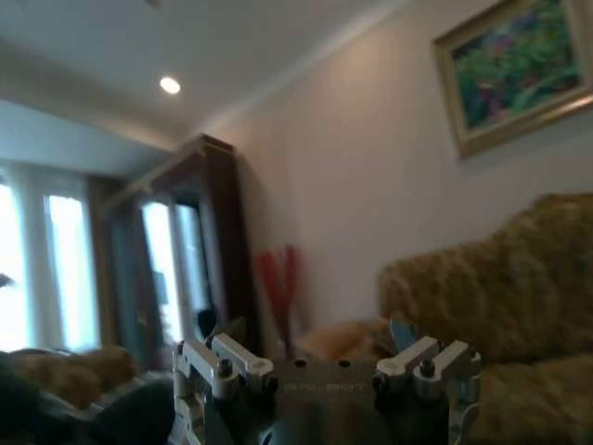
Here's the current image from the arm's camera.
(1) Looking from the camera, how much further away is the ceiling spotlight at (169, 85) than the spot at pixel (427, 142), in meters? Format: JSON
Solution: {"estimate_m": 0.59}
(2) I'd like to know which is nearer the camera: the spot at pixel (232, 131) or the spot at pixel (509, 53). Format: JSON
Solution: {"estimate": "spot at pixel (509, 53)"}
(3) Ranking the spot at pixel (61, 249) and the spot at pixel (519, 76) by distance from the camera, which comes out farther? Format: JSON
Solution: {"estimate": "spot at pixel (61, 249)"}
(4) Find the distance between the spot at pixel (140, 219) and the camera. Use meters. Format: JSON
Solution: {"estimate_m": 2.96}
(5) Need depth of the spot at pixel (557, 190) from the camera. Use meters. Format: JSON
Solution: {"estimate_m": 1.73}
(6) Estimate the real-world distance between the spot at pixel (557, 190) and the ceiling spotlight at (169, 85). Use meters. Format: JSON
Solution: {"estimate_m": 2.93}
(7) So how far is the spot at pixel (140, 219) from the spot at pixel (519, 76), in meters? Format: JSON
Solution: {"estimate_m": 3.19}
